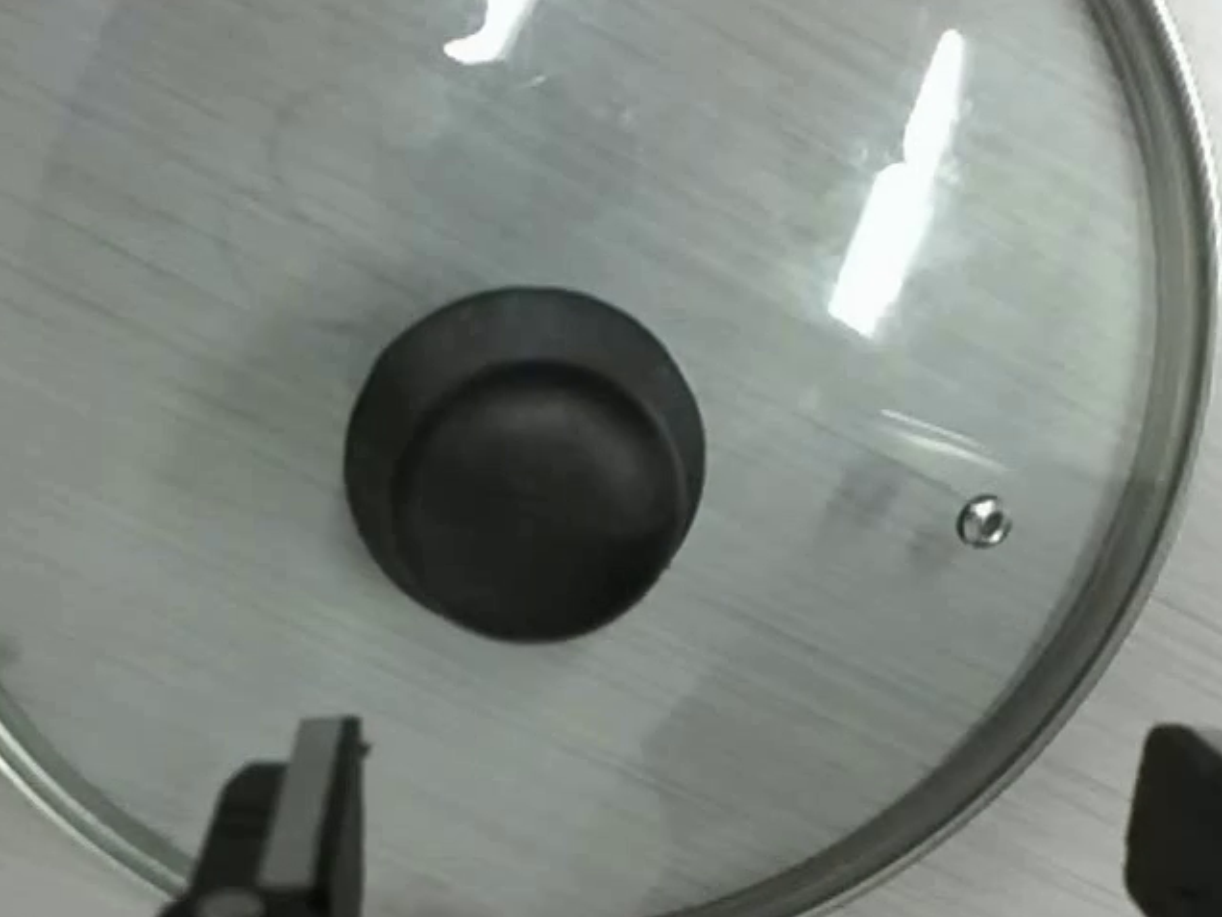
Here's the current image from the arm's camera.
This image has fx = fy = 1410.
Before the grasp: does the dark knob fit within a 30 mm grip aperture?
no
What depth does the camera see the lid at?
roughly 225 mm
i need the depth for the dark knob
roughly 219 mm
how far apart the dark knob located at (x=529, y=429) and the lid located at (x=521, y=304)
roughly 22 mm
